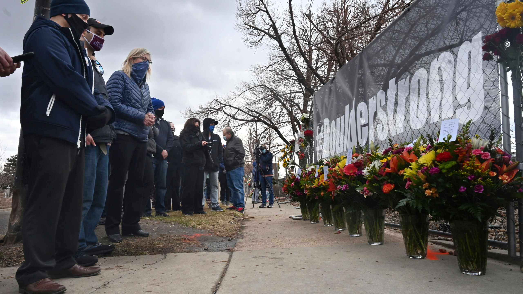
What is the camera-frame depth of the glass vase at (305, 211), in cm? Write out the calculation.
Edges: (302, 201), (306, 220)
Physical size across the view ≈ 33.2 cm
Size in pixels = √((306 - 302)² + (220 - 201)²) = 19 px
Focal length ≈ 370 px
Depth = focal length × physical size / size in pixels = 370 × 33.2 / 19 = 646.5 cm
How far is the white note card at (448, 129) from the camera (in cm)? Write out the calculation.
Edges: (453, 118), (449, 141)
Physical size across the view ≈ 16.0 cm
Size in pixels = √((453 - 449)² + (141 - 118)²) = 23 px
Depth = focal length × physical size / size in pixels = 370 × 16.0 / 23 = 257.4 cm
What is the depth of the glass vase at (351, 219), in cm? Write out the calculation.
Edges: (352, 207), (355, 236)
Physical size across the view ≈ 32.7 cm
Size in pixels = √((355 - 352)² + (236 - 207)²) = 29 px
Depth = focal length × physical size / size in pixels = 370 × 32.7 / 29 = 417.2 cm
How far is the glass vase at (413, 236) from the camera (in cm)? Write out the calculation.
Edges: (414, 214), (414, 258)
Physical size across the view ≈ 33.8 cm
Size in pixels = 258 - 214 = 44 px
Depth = focal length × physical size / size in pixels = 370 × 33.8 / 44 = 284.2 cm
